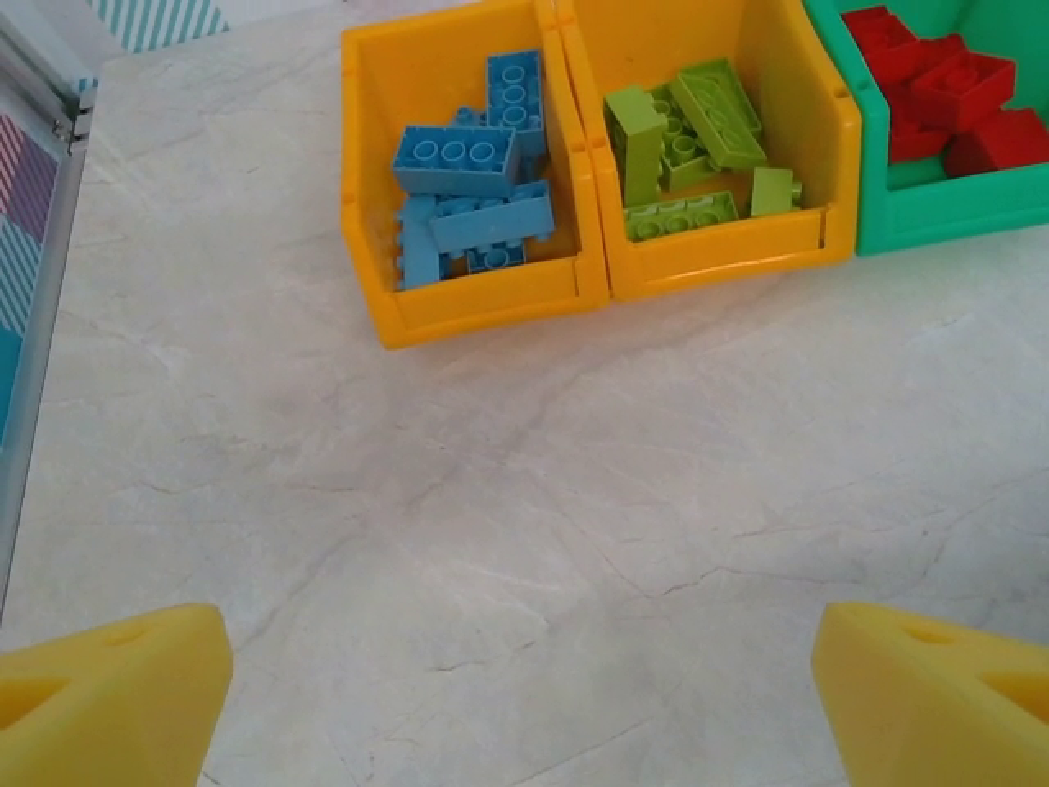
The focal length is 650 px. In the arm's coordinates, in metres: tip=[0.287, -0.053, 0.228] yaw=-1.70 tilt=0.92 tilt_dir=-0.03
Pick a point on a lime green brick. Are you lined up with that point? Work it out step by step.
Lime green brick: at (635, 123)
Going straight down, the gripper lands at: (582, 687)
Error right in the picture ≈ 0.043 m
Error up in the picture ≈ 0.251 m
Picture right, in the arm's axes = (cos(yaw), sin(yaw)) = (cos(-1.70), sin(-1.70)) = (-0.129, -0.992)
Picture up, in the arm's axes = (-sin(yaw), cos(yaw)) = (0.992, -0.129)
Move = error right * picture right + error up * picture up = 0.043 * (-0.129, -0.992) + 0.251 * (0.992, -0.129) = (0.243, -0.075) m
Goal = tip + move = (0.287, -0.053) + (0.243, -0.075) = (0.530, -0.128) m
Distance to move = sqrt(0.243^2 + (-0.075)^2) = 0.254 m
Lined up (within 0.02 m)? 0.254 >= 0.02, so no
